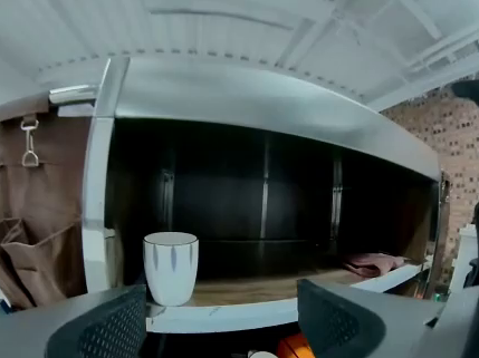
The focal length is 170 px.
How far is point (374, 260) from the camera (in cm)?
30.5
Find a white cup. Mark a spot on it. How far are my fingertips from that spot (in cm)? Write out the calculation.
Where the fingertips would meet: at (234, 278), depth ~ 11.0 cm
White cup: at (170, 267), depth ~ 20.3 cm
Forward = object depth - fingertip depth = 20.3 - 11.0 = 9.3 cm
Right of the fingertips ~ -7.6 cm
Down from the fingertips ~ 3.2 cm
Total distance = sqrt(forward**2 + right**2 + down**2) = sqrt(9.3**2 + (-7.6)**2 + 3.2**2) = 12.4 cm
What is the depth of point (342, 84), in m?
2.170
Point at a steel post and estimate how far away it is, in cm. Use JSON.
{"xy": [102, 197], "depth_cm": 15.4}
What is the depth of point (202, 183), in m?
0.605
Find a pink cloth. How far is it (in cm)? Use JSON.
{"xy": [372, 263], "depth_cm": 29.3}
